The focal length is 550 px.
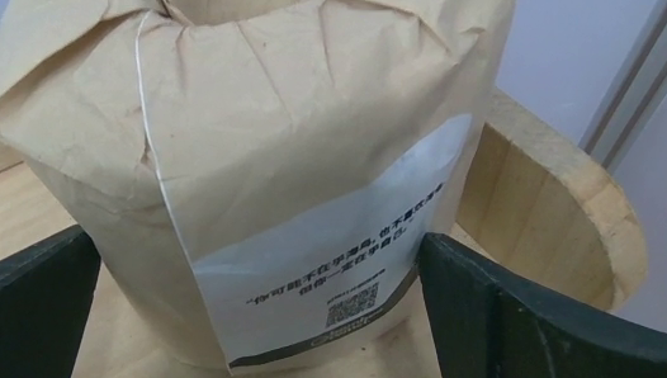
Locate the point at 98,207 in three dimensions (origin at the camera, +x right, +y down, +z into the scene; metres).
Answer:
(-0.041, 0.003, 0.090)

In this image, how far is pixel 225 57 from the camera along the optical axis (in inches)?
3.67

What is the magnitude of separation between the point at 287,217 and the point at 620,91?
0.492m

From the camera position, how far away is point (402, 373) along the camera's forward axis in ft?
0.573

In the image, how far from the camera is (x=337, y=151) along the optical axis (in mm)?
92

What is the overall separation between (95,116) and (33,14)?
33mm

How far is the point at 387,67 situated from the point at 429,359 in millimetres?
114

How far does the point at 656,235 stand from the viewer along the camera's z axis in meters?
0.522

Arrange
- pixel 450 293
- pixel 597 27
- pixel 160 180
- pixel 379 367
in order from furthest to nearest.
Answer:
pixel 597 27 > pixel 379 367 > pixel 450 293 > pixel 160 180

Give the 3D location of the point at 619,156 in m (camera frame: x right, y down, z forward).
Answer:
(0.272, -0.032, 0.548)

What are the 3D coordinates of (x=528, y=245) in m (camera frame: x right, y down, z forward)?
(0.061, 0.018, 0.180)

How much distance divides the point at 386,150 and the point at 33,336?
8.1cm

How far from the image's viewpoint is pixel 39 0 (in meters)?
0.104

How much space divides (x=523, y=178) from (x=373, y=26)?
9.0cm

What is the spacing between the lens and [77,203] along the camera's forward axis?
92 mm

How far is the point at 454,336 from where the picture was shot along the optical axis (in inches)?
4.87

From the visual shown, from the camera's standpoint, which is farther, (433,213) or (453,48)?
(433,213)

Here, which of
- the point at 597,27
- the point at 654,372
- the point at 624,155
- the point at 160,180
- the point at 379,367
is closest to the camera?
the point at 654,372

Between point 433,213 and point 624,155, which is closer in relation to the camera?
point 433,213

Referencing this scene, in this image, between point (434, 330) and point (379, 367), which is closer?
point (434, 330)

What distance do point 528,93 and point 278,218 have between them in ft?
1.510

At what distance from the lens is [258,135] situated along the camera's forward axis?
8.7 centimetres

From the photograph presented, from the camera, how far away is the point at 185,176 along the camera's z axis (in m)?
0.084
